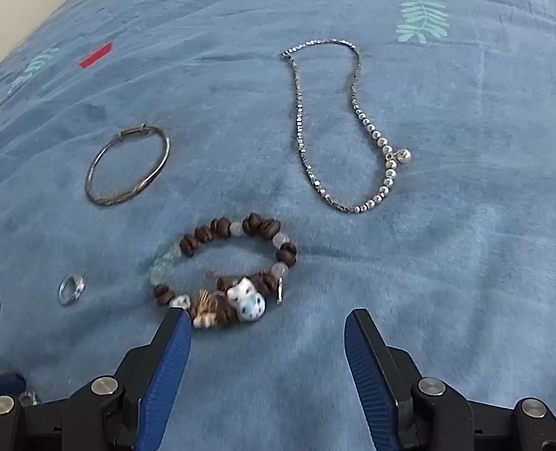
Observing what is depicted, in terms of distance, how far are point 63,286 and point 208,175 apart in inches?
4.47

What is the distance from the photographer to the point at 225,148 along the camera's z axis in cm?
21.7

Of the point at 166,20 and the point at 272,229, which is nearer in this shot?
the point at 272,229

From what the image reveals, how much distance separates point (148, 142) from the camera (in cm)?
24.0

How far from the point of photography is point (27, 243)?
0.714 feet

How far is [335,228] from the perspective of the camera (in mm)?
173

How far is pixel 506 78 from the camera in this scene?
213 mm

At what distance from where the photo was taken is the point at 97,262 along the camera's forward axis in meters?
0.20

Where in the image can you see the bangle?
[129,173]

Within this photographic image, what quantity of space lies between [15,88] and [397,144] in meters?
0.51

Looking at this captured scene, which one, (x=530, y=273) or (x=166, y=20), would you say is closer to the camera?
(x=530, y=273)

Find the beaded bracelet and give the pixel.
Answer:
(227,278)

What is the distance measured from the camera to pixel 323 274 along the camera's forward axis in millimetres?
160

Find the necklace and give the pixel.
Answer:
(341, 131)

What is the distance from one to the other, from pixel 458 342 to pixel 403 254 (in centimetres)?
4.8

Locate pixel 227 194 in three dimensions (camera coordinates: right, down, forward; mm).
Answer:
(-28, -17, 197)

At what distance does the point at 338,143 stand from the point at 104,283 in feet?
0.51

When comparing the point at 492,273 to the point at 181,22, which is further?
the point at 181,22

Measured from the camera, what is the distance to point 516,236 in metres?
0.15

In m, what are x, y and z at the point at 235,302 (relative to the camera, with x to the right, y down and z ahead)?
(-0.018, 0.034, 0.156)
